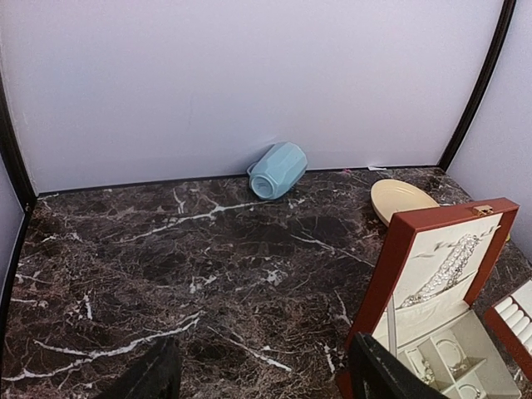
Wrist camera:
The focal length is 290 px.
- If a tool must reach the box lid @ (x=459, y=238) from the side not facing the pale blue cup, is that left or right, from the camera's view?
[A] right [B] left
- A
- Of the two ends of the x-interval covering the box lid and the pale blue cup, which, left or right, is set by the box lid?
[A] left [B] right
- B
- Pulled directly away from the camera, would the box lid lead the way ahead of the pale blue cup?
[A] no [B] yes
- A
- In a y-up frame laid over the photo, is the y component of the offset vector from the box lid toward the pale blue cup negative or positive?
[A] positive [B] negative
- A
